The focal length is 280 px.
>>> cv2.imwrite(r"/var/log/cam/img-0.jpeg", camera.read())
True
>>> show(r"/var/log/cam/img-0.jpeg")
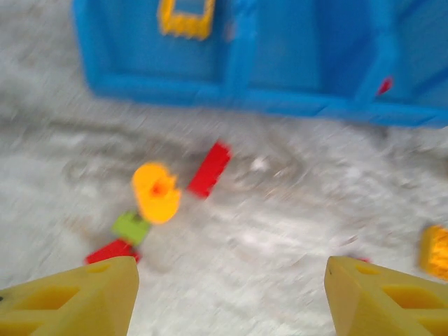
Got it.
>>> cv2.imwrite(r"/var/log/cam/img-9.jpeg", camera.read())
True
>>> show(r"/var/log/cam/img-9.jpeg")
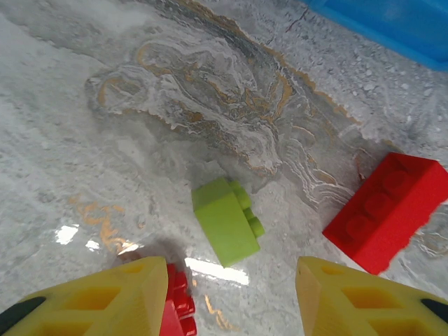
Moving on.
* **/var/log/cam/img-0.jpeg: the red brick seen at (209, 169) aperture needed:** 2.5 centimetres.
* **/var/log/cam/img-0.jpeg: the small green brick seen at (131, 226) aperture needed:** 3.3 centimetres.
